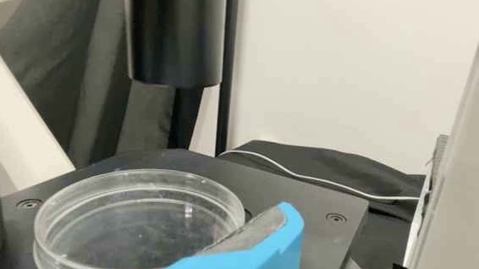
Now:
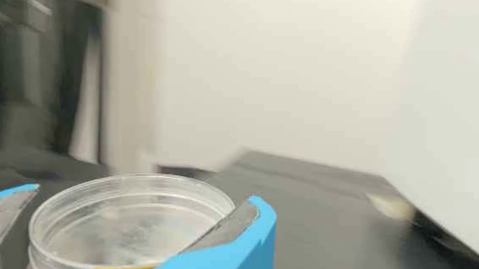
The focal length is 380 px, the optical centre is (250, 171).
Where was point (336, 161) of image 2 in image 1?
out of view
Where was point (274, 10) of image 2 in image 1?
out of view
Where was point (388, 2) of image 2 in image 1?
out of view
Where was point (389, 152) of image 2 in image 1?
out of view
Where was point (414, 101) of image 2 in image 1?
out of view
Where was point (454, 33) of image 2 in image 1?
out of view
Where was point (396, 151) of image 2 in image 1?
out of view
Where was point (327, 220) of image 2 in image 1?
out of view
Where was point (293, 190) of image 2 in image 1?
out of view
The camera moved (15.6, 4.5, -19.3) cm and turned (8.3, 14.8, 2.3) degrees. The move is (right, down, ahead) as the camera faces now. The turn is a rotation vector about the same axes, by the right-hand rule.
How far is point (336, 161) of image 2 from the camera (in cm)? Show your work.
Same point in image 1: out of view, so can't triangulate
Depth by eye ≈ 84.8 cm
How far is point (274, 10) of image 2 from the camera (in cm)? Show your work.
Same point in image 1: out of view, so can't triangulate
Depth by eye ≈ 81.4 cm
